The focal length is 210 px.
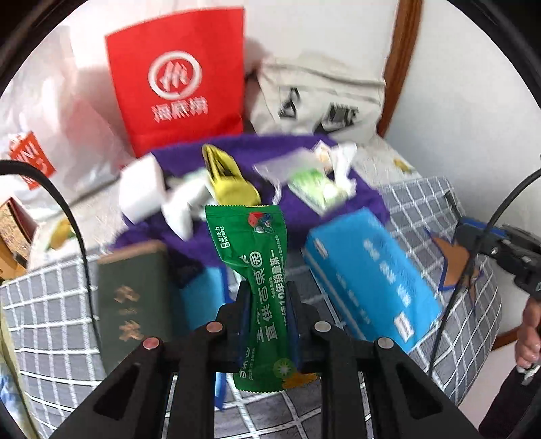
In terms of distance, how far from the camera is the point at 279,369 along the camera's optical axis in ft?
0.31

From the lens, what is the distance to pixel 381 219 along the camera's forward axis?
0.840ft

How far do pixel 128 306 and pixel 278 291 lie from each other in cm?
12.3

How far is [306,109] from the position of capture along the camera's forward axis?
0.33 metres

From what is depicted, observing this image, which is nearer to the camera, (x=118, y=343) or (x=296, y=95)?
(x=118, y=343)

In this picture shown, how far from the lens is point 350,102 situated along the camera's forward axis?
34.6cm

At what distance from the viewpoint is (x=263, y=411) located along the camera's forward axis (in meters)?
0.14

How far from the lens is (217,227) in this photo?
0.416ft

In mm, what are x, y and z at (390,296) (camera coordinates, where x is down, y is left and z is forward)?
(57, -114, 161)

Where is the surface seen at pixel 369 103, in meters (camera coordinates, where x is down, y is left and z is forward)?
(-0.303, -0.236, 0.363)

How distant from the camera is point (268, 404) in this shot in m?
0.15

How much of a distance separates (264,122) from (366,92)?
255mm

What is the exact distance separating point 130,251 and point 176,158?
21.0cm

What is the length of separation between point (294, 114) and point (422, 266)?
34.1 cm

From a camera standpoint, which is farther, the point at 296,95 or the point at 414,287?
the point at 296,95

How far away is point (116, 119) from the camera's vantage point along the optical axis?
27.2 cm

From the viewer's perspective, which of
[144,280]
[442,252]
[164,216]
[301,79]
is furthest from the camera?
[301,79]
